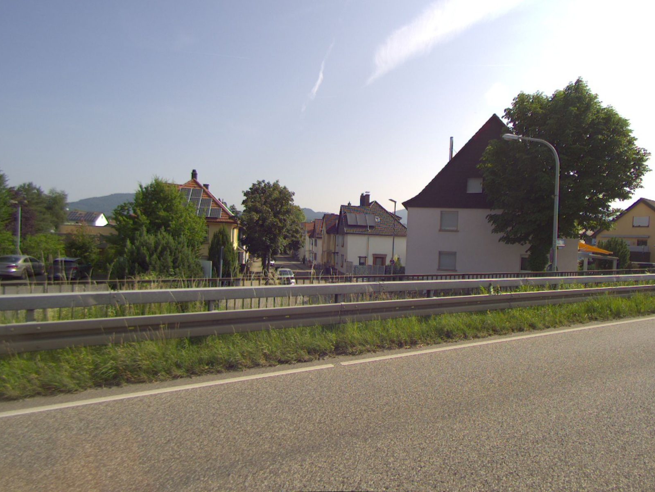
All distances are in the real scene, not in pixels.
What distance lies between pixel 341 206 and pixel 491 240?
27.9 metres

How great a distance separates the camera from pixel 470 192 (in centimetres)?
2983

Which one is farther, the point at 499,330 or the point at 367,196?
the point at 367,196

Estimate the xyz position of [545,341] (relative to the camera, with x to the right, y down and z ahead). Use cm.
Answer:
(366, 154, 667)

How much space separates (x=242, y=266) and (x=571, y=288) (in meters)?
47.9

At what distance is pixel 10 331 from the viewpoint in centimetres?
1126

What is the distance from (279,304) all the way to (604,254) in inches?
1309

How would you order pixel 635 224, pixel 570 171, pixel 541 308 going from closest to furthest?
pixel 541 308 → pixel 570 171 → pixel 635 224

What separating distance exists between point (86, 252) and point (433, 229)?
87.8 ft

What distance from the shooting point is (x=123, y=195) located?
96.5ft

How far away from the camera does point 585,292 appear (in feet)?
31.4

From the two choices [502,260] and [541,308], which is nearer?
[541,308]

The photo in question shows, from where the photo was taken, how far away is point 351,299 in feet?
23.9

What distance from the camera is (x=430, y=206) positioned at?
101ft

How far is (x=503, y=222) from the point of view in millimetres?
26088

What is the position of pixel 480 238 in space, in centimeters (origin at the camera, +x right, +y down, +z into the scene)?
(1142, -52, 2978)

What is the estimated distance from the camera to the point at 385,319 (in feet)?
22.2

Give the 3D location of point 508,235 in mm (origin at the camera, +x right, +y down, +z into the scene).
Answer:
(11771, -623, 25857)

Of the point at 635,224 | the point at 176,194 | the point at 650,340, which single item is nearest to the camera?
the point at 650,340

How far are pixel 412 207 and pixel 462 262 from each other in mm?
5501

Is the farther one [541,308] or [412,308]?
[541,308]

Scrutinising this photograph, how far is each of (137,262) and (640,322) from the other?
637 inches

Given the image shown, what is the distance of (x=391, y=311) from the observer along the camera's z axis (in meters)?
6.62
